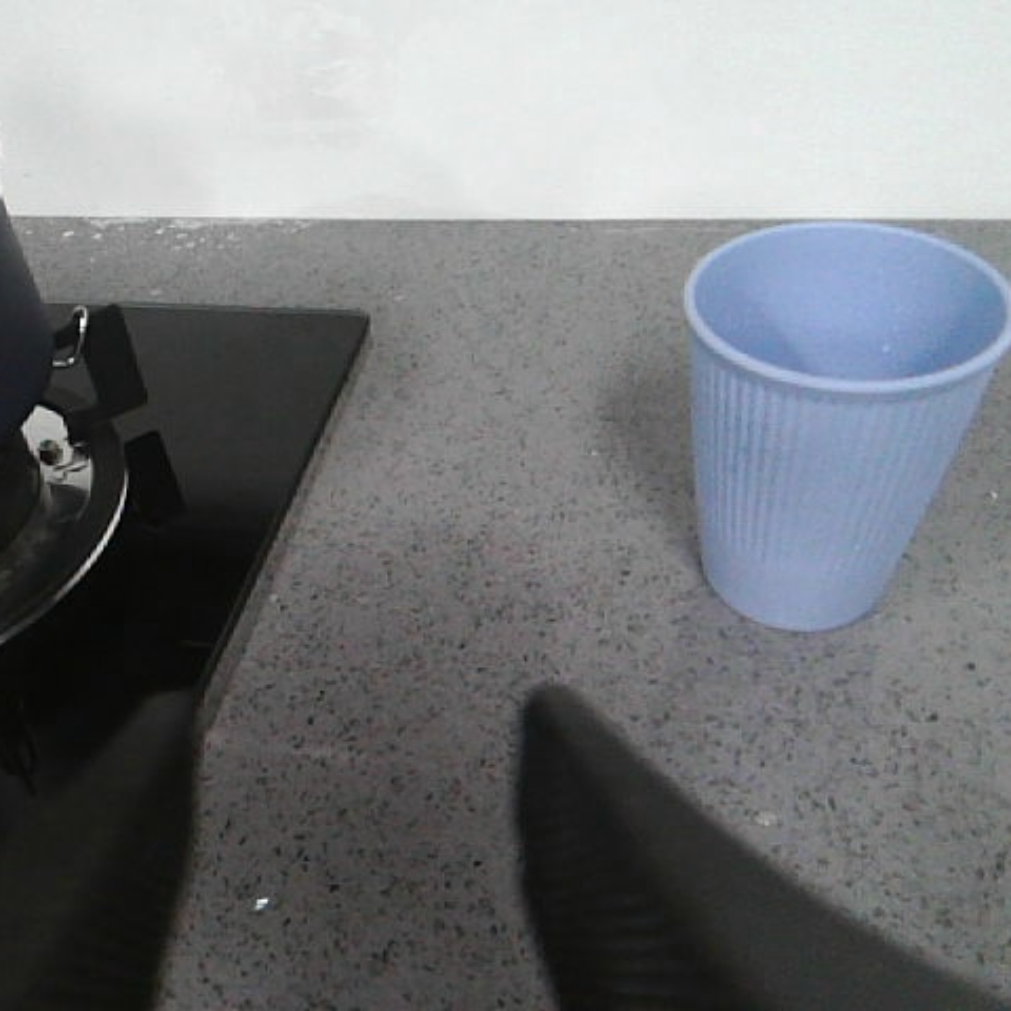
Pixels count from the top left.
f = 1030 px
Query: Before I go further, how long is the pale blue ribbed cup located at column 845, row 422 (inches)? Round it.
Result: 5in
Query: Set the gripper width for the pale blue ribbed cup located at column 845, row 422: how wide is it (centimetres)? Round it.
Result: 8cm
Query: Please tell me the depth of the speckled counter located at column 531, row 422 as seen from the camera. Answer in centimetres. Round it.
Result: 43cm
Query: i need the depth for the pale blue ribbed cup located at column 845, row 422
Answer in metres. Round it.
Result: 0.26m
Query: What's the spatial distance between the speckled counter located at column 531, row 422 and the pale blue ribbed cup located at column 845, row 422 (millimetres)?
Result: 177mm
